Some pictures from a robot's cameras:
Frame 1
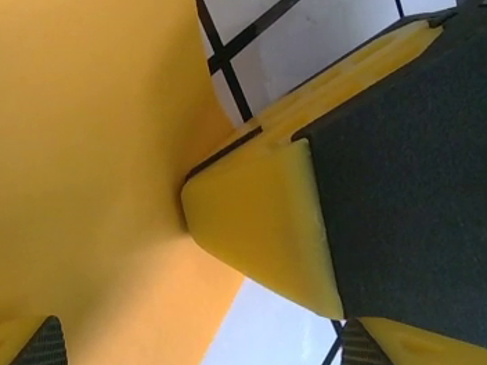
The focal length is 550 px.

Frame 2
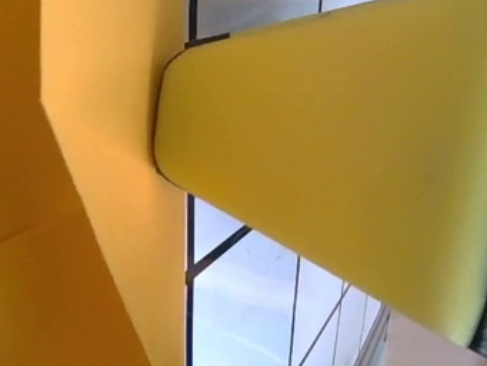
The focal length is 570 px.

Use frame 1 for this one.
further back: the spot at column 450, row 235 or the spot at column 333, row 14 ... The spot at column 333, row 14
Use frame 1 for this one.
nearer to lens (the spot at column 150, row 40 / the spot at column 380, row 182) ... The spot at column 380, row 182
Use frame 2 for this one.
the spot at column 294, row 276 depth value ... 24.4 cm
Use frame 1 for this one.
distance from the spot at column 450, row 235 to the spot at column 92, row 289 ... 6.7 cm
